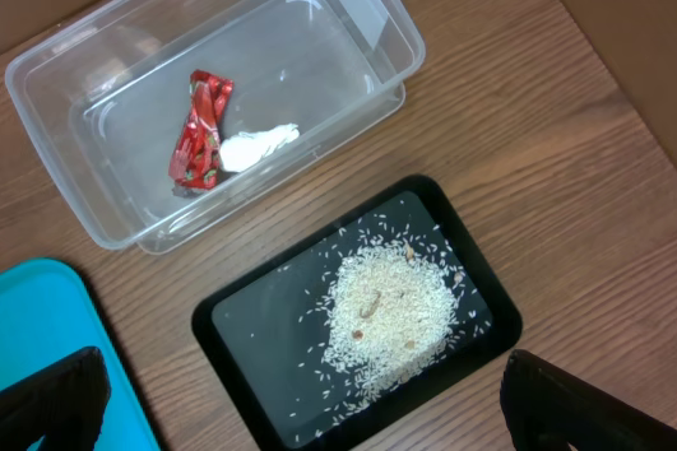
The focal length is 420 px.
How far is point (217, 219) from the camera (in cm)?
43.2
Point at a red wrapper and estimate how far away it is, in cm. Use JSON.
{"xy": [194, 163], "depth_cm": 39.8}
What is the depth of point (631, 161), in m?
0.437
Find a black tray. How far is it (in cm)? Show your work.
Pixel: (256, 338)
Edges: (233, 400), (478, 252)
Span in the image = sqrt((478 - 233)^2 + (400 - 252)^2) = 286 px
Physical span: about 28.2 cm
Depth = focal length * physical span / span in the image = 420 * 28.2 / 286 = 41.4 cm
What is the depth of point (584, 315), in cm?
42.3
